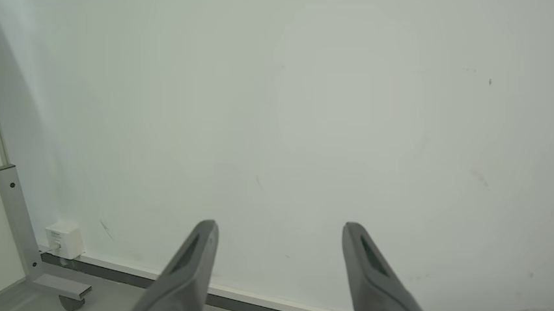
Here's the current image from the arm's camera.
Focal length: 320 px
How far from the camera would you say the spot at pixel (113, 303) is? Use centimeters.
82.6 cm
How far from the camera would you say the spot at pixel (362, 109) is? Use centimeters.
60.2 cm
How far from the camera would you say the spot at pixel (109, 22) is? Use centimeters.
73.8 cm
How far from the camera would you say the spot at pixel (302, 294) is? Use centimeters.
72.9 cm
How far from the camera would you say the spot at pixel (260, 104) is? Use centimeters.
66.4 cm
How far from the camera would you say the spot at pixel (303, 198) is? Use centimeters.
67.5 cm
